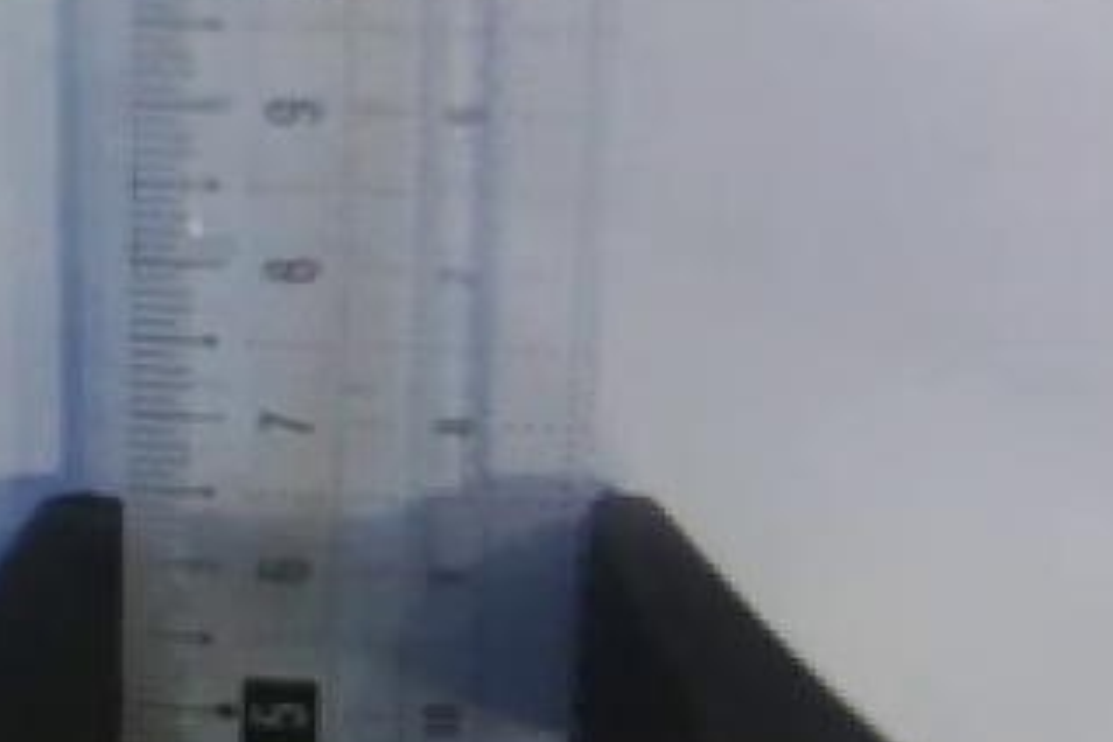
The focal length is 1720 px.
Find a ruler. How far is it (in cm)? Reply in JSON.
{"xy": [334, 141], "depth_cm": 10.7}
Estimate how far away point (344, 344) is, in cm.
11.0
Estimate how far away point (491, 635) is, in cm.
11.6
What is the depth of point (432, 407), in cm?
11.1
